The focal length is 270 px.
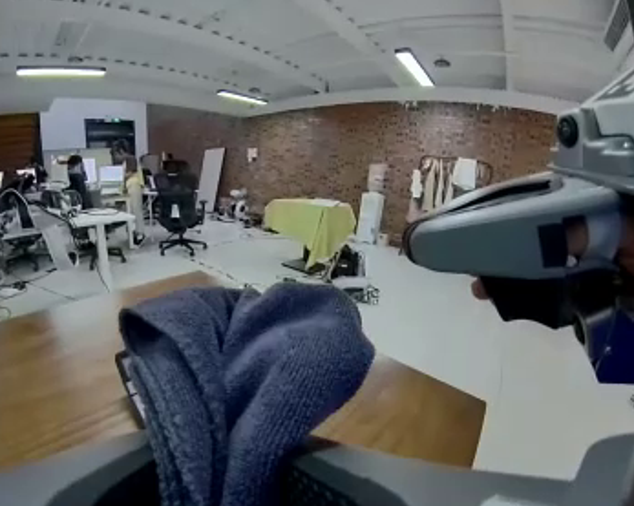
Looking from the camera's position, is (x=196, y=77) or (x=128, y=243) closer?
(x=128, y=243)

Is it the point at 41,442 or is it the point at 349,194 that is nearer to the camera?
the point at 41,442

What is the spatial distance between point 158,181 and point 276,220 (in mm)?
1405

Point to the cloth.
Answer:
[243, 377]

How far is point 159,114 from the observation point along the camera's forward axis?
534.4 cm

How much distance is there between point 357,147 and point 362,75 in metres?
1.240

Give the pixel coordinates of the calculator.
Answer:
[126, 373]

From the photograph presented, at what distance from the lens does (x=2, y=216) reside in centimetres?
61.1

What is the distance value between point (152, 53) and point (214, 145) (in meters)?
2.543

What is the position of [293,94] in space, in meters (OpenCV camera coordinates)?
(-0.321, -3.342, 5.640)

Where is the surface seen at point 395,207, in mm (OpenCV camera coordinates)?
(1329, -769, 4920)

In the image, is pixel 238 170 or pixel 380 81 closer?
pixel 380 81

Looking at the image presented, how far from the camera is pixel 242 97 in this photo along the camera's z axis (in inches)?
196.73

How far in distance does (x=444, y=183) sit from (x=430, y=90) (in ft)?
5.157

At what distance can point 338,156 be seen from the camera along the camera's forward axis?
529.5cm

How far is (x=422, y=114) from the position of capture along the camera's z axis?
15.178 ft

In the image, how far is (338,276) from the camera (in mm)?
2763

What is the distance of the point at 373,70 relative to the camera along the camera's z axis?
4.435m

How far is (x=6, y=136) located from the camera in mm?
2660
